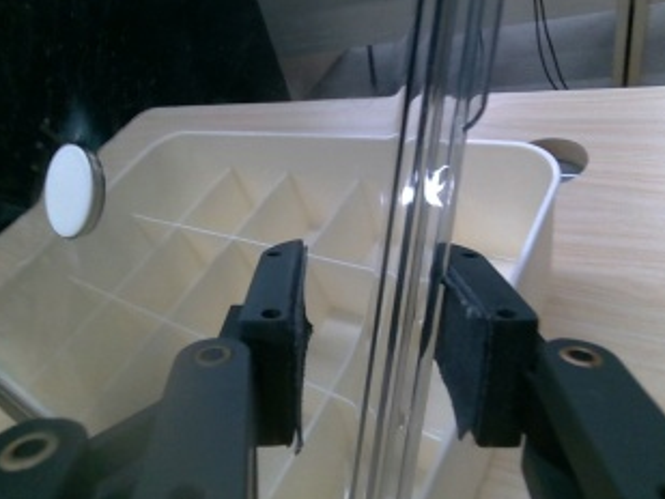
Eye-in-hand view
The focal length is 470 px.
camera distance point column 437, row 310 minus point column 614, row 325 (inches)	-5.2
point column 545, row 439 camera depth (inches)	2.6
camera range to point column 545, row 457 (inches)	2.6
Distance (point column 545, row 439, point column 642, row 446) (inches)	0.6
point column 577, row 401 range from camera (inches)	2.3
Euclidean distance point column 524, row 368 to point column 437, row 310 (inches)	0.8
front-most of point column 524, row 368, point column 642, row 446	point column 642, row 446
